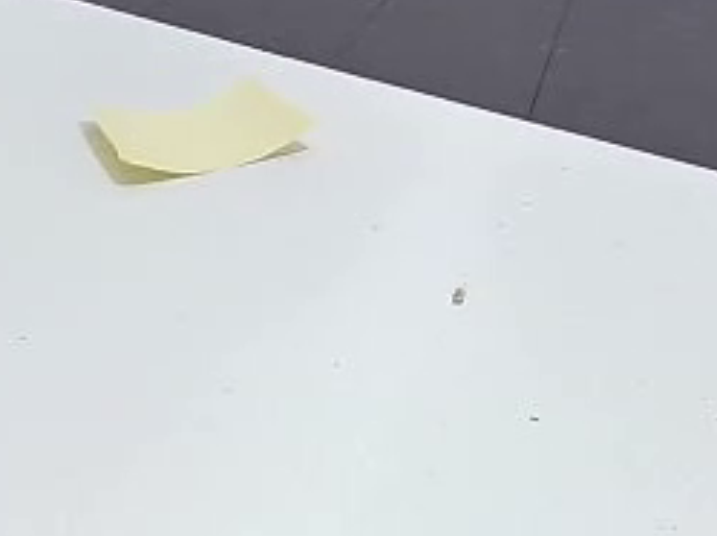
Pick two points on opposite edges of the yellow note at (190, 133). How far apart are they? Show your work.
True size ~ 8.1 cm
Edges: (116, 149), (300, 111)
Size in the image = sqrt((300 - 116)**2 + (149 - 111)**2) = 188 px
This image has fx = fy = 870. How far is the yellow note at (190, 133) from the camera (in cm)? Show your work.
Depth = focal length * true size / size in the image = 870 * 8.1 / 188 = 37.5 cm
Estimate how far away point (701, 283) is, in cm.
32.6
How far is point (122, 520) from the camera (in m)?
0.210
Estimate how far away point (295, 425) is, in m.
0.242
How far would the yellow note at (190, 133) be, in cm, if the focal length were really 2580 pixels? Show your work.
Depth = focal length * true size / size in the image = 2580 * 8.1 / 188 = 111.2 cm
